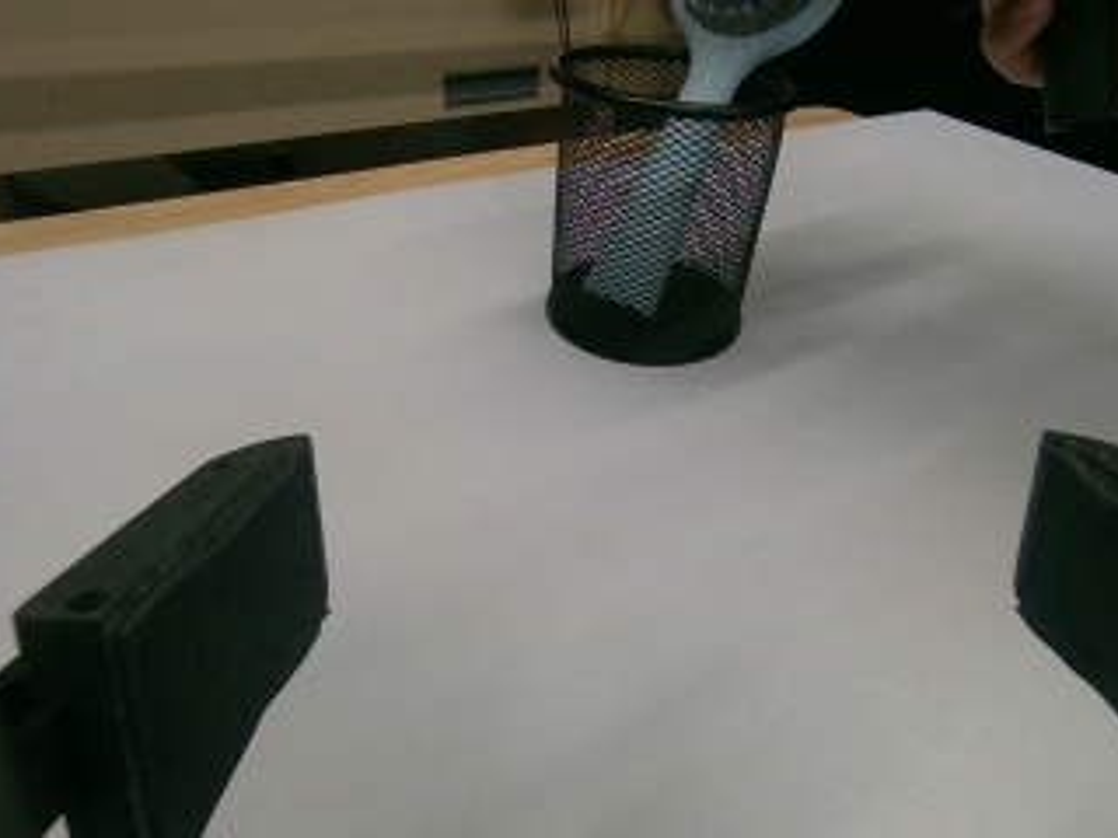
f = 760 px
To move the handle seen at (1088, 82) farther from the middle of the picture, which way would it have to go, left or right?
right
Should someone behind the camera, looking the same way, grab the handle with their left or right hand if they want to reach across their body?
left
